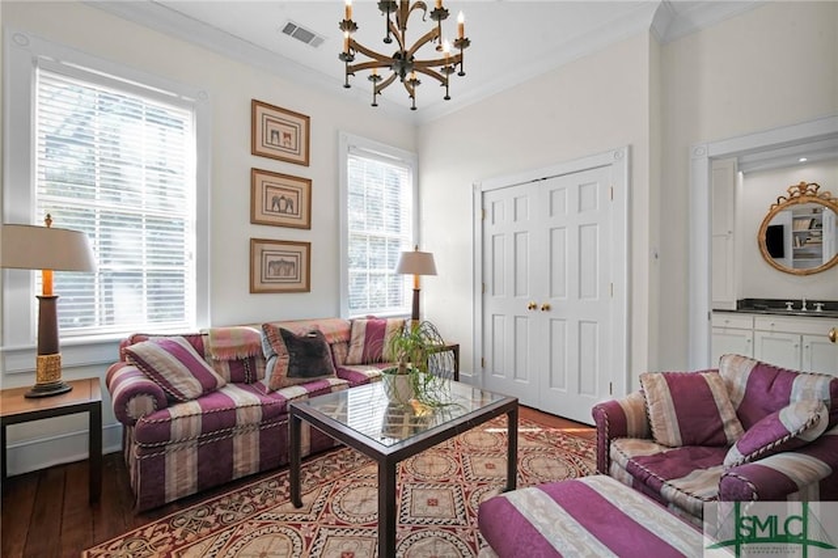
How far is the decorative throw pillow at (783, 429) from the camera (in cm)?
145.0
